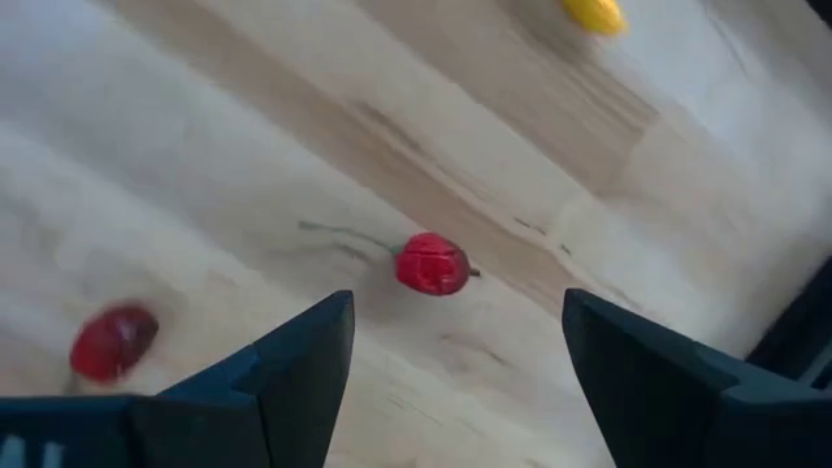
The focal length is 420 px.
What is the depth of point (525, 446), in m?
0.17
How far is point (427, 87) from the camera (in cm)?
13.8
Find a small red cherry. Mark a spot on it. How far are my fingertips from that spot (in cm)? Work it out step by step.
Where the fingertips would meet: at (464, 308), depth ≈ 10.9 cm
Small red cherry: at (117, 336), depth ≈ 12.3 cm
Forward = object depth − fingertip depth = 12.3 − 10.9 = 1.4 cm
Right of the fingertips ≈ -10.0 cm
Down from the fingertips ≈ 1.1 cm
Total distance = √(forward² + right² + down²) = √(1.4² + (-10.0)² + 1.1²) = 10.2 cm
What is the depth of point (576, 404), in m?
0.17
